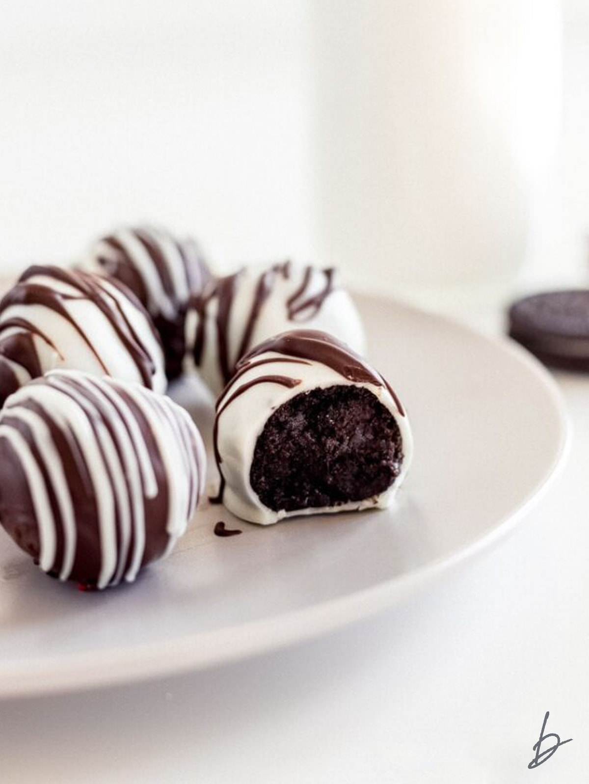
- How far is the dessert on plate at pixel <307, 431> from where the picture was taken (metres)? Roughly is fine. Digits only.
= 0.32
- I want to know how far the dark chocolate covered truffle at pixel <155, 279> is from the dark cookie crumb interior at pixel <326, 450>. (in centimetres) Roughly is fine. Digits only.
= 8
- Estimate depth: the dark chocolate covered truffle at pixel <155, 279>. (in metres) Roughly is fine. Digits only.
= 0.38
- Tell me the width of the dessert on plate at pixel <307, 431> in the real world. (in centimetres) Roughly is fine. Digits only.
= 3
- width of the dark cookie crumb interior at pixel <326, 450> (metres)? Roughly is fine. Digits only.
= 0.03
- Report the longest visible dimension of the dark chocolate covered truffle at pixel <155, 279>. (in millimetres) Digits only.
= 33
